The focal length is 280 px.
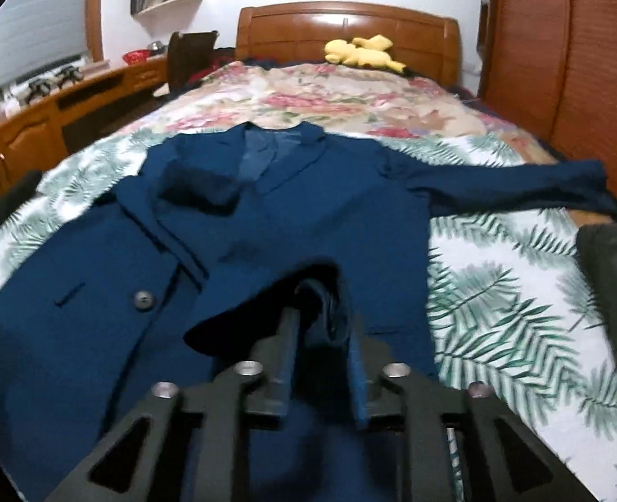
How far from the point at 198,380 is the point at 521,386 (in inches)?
9.05

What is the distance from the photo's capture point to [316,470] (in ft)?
0.38

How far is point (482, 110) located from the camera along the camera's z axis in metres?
0.86

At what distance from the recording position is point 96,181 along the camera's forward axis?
41.6 centimetres

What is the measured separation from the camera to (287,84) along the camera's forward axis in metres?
1.13

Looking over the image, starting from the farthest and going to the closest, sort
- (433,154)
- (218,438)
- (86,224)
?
(433,154)
(86,224)
(218,438)

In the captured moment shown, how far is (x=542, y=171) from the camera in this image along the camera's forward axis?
31.2 centimetres

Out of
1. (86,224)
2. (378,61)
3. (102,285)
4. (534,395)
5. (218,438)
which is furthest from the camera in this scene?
(378,61)

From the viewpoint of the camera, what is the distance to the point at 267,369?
7.9 centimetres

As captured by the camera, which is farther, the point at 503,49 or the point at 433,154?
the point at 503,49

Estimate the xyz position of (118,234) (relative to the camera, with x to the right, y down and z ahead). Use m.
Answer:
(-0.226, -0.019, 0.272)

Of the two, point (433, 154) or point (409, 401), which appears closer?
point (409, 401)

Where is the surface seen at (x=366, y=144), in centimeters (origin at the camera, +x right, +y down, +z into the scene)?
(10.0, -18.4, 44.8)

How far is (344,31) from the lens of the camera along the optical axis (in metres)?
1.33

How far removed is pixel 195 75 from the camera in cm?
121.1

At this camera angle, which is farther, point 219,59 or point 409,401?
point 219,59

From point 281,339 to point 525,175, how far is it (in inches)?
16.94

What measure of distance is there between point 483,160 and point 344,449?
508 millimetres

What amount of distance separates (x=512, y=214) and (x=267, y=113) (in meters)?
0.66

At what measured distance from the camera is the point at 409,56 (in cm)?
132.5

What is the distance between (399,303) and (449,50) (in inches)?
73.99

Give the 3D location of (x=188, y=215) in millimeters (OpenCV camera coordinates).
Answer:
(-134, -39, 288)

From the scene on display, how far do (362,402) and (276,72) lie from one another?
5.178ft
